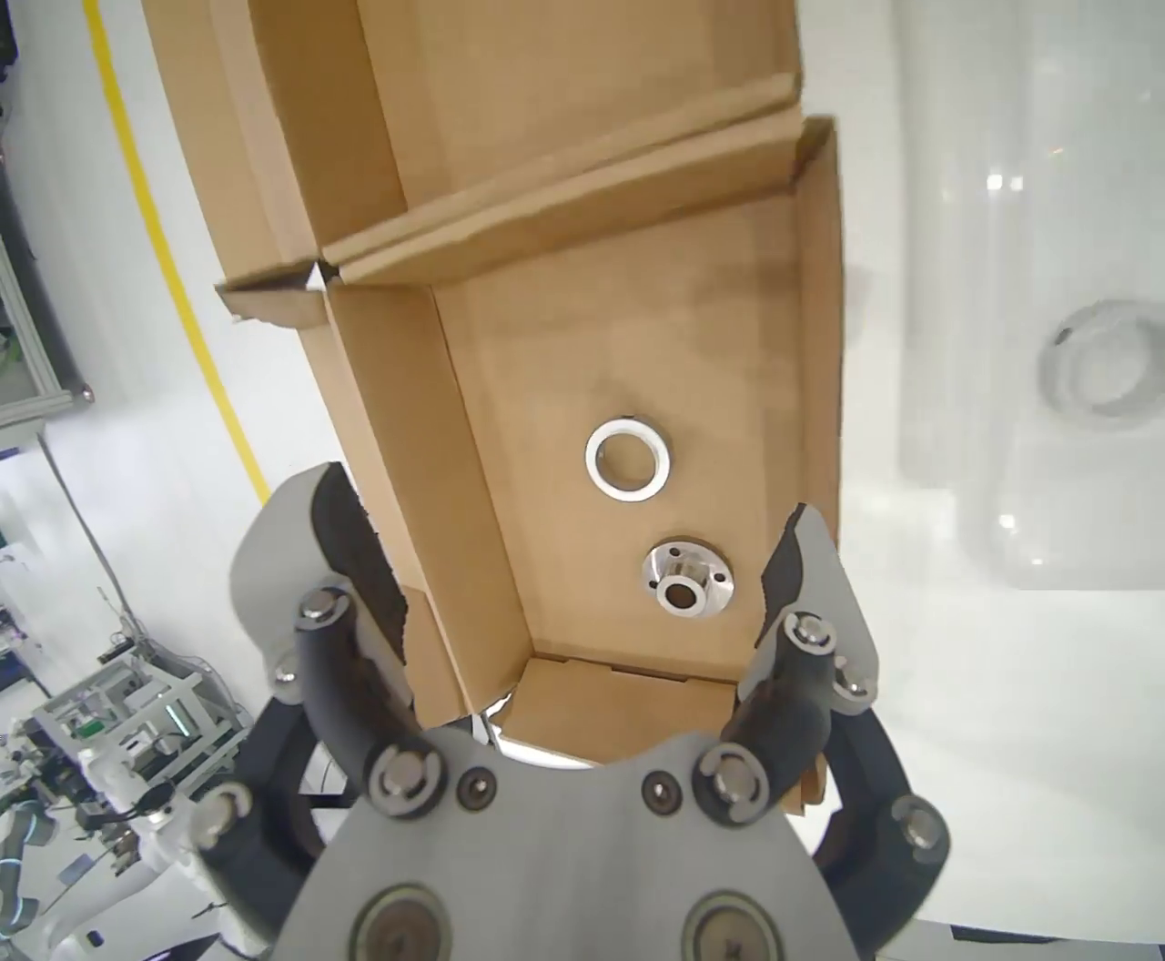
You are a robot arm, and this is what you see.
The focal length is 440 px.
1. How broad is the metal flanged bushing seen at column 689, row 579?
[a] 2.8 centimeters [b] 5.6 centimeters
b
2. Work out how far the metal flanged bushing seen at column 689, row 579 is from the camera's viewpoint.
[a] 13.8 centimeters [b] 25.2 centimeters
b
